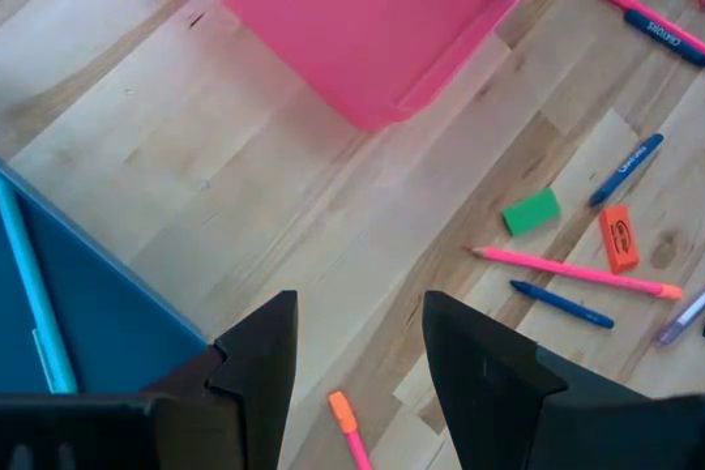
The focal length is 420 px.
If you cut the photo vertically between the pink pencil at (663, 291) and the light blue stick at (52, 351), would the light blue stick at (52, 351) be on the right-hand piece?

no

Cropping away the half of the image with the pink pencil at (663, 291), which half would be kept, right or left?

left

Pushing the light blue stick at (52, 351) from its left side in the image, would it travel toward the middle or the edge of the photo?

the middle

